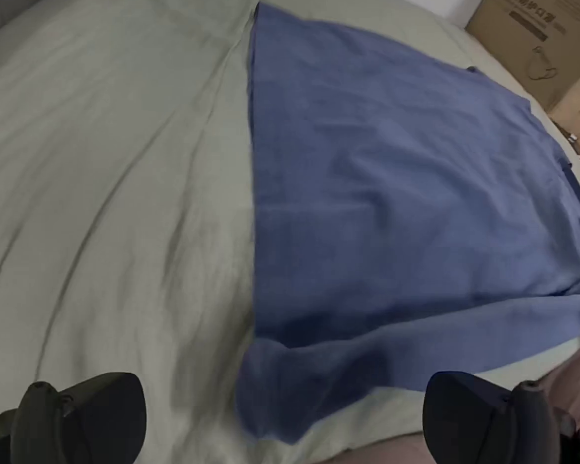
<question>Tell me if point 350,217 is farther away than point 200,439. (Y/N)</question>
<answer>Y</answer>
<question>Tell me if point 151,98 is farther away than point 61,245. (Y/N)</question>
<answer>Y</answer>
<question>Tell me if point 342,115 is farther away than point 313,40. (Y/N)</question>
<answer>N</answer>
